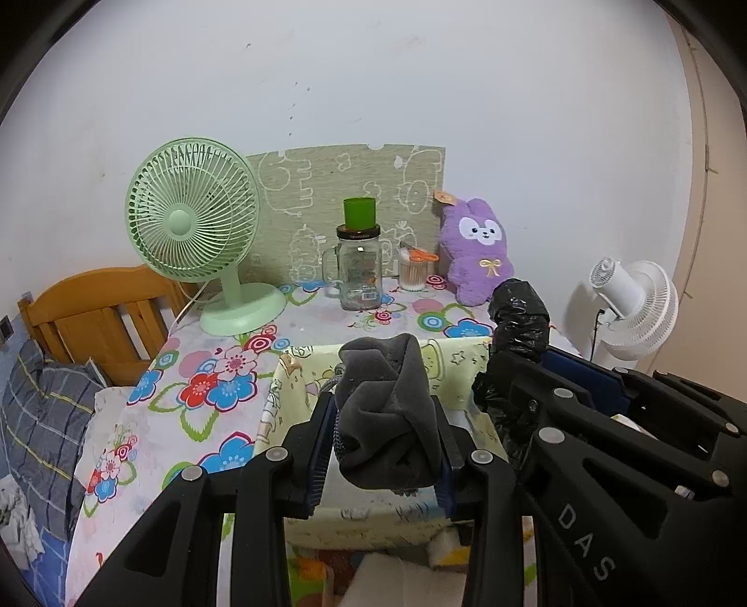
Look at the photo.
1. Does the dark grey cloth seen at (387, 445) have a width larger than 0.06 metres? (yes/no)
No.
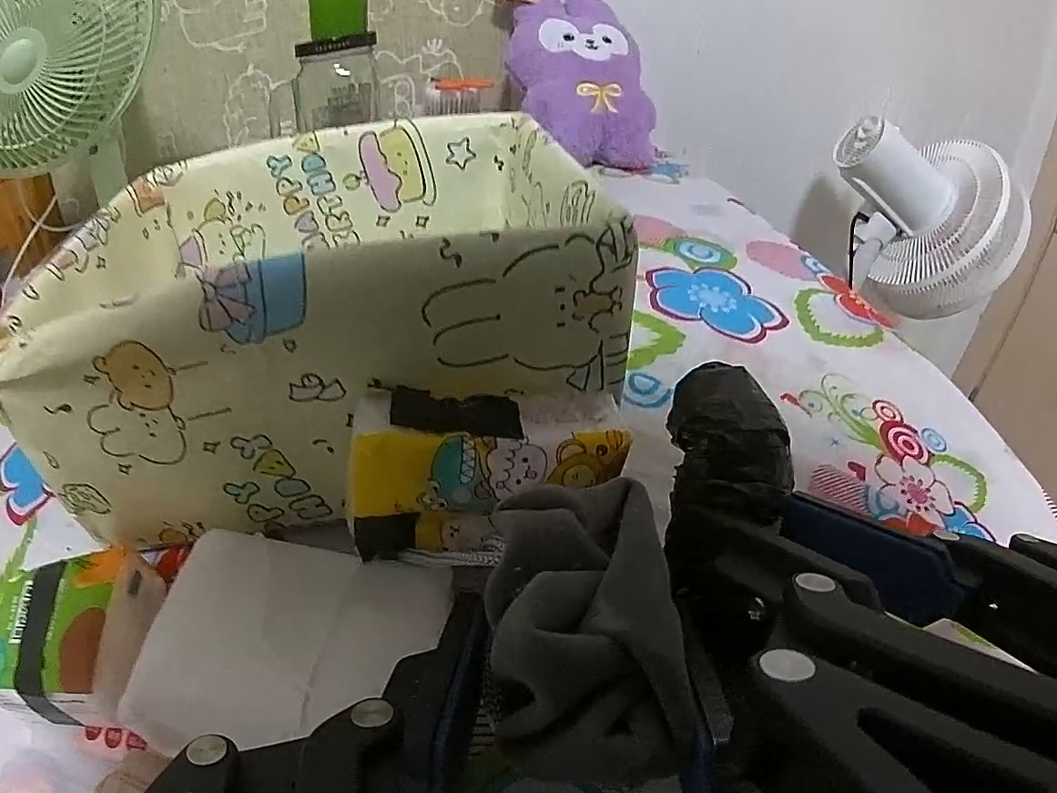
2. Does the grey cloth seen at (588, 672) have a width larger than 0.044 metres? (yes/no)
No.
